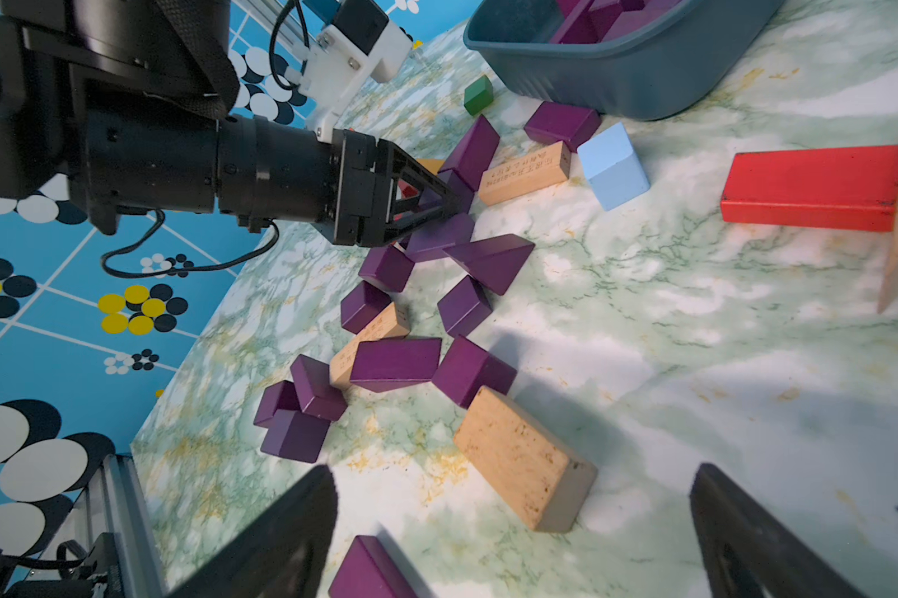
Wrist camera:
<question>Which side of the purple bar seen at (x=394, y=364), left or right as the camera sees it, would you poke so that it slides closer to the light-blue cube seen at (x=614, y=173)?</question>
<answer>Left.</answer>
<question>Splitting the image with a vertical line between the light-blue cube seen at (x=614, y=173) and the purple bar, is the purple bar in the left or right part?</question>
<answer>Left.</answer>
